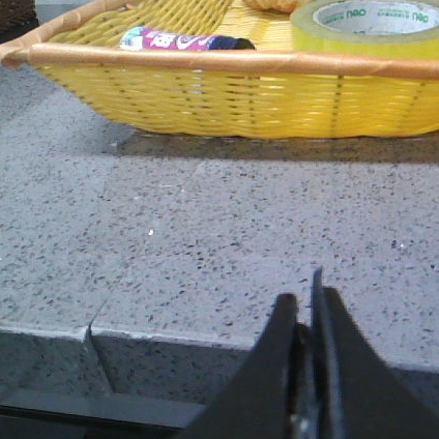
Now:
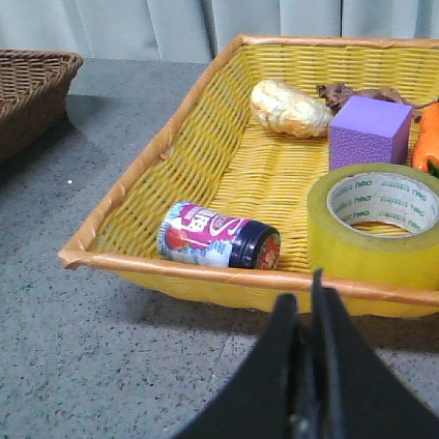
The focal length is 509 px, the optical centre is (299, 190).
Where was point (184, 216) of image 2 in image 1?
[146, 35]
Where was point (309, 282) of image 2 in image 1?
[289, 55]
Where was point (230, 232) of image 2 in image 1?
[201, 43]
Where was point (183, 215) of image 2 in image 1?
[145, 34]
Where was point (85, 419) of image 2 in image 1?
[26, 230]
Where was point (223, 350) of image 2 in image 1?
[194, 171]
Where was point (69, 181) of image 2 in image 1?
hidden
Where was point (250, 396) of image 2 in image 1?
on the gripper
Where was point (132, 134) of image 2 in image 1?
hidden
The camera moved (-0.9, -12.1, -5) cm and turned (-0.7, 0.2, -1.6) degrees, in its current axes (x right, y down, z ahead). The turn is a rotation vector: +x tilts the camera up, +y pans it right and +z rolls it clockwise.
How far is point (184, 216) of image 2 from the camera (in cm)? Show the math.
In image 1: (146, 35)
Lens distortion: small
Without the rotation = (146, 35) rotated by (0.7, -0.2, 1.6) degrees = (148, 24)
Shift in y = 24 - 216 = -192 px
Pixels from centre = 24 - 190 = -166 px
Depth = (focal length * move down - pixels from centre * move ahead) / shift = (509 * (-12.1) - (-166) * (-5)) / (-192) = (-6158.9 - 830) / (-192) = -6988.9 / (-192) = 36.4 cm
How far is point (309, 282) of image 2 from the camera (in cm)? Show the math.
In image 1: (289, 55)
Lens distortion: small
Without the rotation = (289, 55) rotated by (0.7, -0.2, 1.6) degrees = (291, 48)
Shift in y = 48 - 282 = -234 px
Pixels from centre = 48 - 190 = -142 px
Depth = (focal length * move down - pixels from centre * move ahead) / shift = (509 * (-12.1) - (-142) * (-5)) / (-234) = (-6158.9 - 710) / (-234) = -6868.9 / (-234) = 29.4 cm
